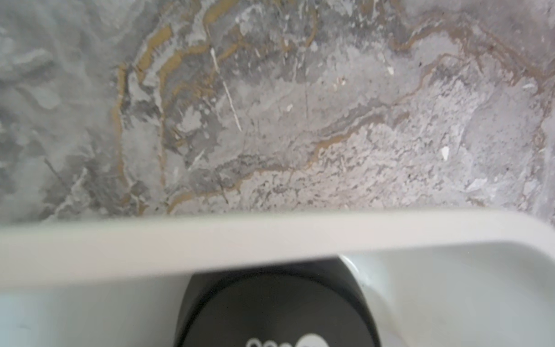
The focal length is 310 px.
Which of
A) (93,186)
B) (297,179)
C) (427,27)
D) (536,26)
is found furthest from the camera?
(536,26)

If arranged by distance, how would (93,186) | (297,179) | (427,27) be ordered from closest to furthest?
(93,186)
(297,179)
(427,27)

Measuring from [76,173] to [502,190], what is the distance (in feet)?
0.651

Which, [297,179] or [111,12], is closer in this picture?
[111,12]

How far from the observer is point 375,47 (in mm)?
134

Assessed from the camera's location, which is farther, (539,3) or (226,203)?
(539,3)

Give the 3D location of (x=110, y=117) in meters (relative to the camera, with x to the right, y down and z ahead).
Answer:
(-0.051, -0.016, 0.092)

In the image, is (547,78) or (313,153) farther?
(547,78)

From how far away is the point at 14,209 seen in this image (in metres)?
0.080

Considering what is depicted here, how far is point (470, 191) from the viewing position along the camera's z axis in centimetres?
16.2

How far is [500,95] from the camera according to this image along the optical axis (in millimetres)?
169

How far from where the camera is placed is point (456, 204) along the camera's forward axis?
15.7 cm

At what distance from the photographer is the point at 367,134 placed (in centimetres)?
13.2

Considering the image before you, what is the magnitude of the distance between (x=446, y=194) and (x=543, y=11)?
0.110m

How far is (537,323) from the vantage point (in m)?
0.089

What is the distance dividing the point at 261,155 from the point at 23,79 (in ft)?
0.241

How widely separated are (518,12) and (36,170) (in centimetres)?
22.2

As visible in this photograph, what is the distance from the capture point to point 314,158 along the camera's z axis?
12.2 centimetres

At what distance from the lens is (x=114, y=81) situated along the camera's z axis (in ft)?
0.303

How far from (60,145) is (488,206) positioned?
7.59 inches

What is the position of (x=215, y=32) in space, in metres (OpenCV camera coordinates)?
(-0.021, -0.043, 0.106)

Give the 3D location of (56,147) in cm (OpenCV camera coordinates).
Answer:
(-6.4, -0.7, 8.5)

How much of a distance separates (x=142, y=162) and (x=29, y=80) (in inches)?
1.41
